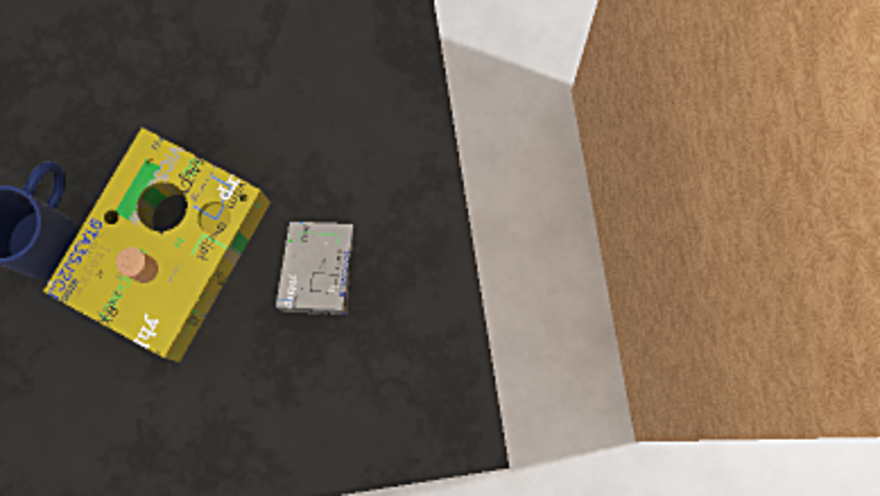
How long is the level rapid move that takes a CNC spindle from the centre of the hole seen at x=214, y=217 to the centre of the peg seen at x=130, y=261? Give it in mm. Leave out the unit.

76

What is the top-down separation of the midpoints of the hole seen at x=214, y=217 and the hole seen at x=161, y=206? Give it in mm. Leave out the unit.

48

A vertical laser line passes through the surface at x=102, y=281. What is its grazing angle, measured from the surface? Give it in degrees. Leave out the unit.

90

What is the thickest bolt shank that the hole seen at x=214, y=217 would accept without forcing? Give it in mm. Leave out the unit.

30

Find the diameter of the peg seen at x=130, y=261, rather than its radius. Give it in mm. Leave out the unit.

25

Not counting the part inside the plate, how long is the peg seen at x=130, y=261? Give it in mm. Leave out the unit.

43

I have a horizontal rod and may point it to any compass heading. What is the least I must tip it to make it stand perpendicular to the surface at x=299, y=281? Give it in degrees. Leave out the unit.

65

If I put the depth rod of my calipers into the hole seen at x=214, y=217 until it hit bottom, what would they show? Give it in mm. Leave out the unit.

11

